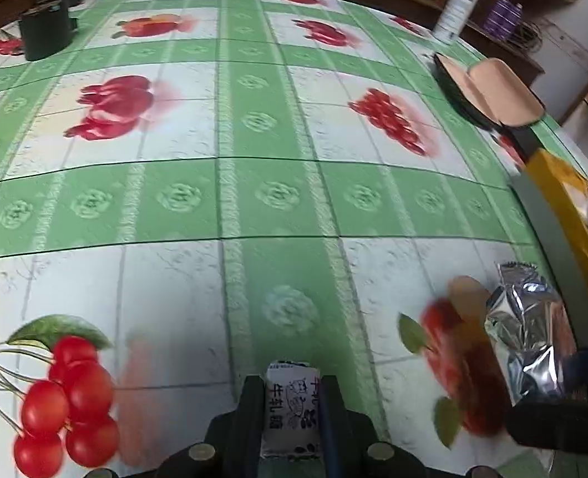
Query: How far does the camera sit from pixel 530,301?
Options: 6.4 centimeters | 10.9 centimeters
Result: 10.9 centimeters
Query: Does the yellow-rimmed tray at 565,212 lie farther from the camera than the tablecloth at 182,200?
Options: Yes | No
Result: Yes
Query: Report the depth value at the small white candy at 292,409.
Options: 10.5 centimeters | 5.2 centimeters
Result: 10.5 centimeters
